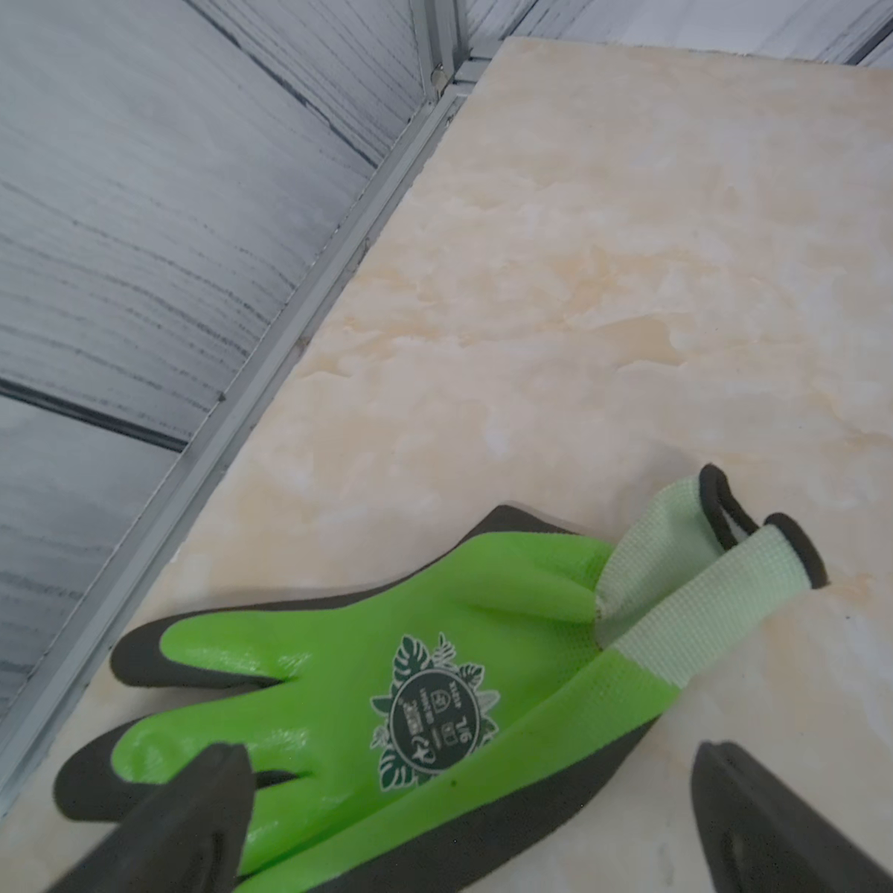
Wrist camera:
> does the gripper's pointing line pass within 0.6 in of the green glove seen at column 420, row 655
No
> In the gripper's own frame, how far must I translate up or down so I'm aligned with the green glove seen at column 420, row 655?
1.3 in down.
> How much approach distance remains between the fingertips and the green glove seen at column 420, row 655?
Roughly 2.2 in.
